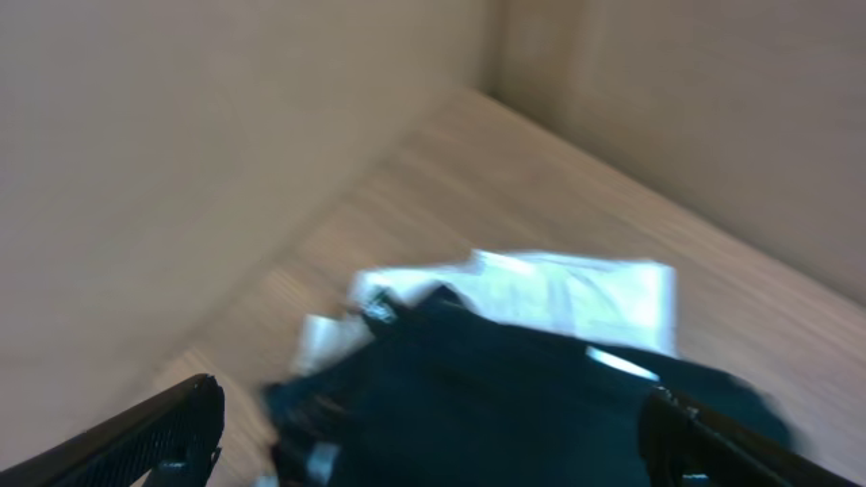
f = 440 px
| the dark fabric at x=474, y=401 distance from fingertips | 16.8 centimeters |
